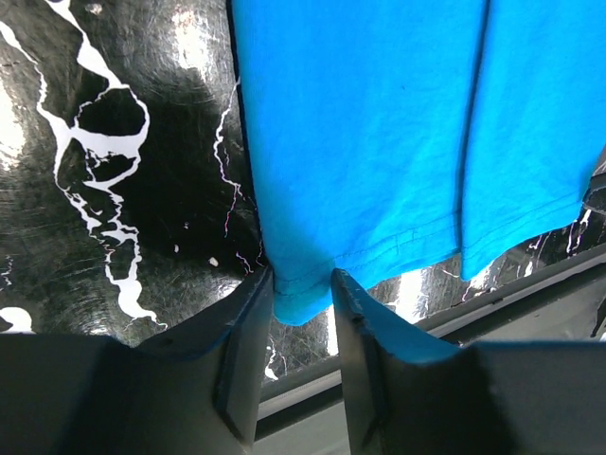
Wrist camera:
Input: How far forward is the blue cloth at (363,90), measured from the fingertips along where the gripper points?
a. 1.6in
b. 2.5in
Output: a. 1.6in
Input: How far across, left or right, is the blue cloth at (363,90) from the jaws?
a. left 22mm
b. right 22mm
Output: b. right 22mm
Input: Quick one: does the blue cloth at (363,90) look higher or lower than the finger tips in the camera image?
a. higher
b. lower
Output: a. higher
